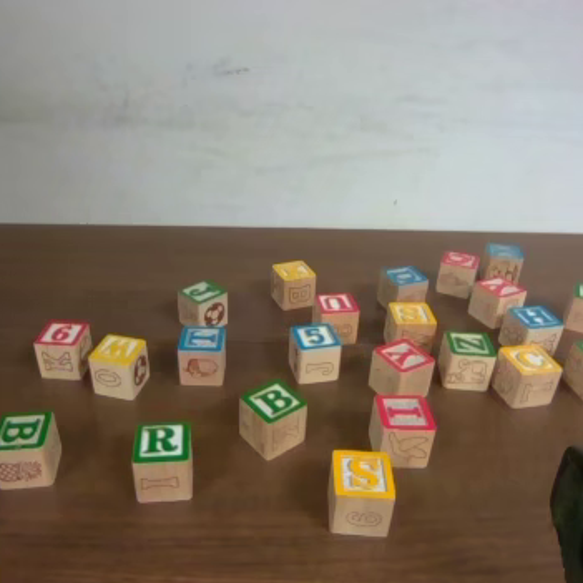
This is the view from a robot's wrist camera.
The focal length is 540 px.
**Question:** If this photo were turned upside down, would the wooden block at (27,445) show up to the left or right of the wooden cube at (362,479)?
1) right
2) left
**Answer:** 1)

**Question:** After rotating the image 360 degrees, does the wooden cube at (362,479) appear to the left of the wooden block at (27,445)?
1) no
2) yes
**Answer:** 1)

